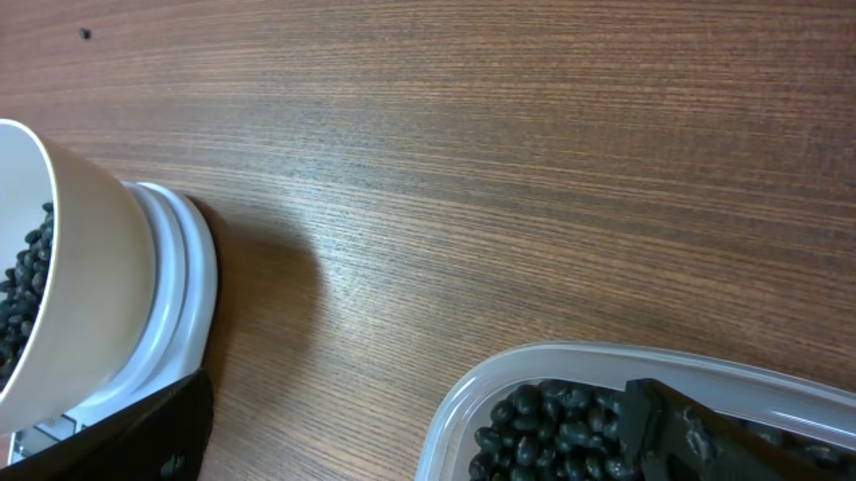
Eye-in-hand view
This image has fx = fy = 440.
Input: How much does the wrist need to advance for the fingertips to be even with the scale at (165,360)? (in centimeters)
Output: The scale at (165,360) is 12.7 cm ahead.
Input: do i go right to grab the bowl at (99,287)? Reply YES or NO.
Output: NO
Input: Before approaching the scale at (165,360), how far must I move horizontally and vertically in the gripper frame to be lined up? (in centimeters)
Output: Move 15.2 cm left and 9.7 cm down.
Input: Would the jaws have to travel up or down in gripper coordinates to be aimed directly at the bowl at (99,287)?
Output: It's down.
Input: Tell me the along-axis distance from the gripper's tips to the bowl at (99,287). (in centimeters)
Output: Roughly 10.0 cm.
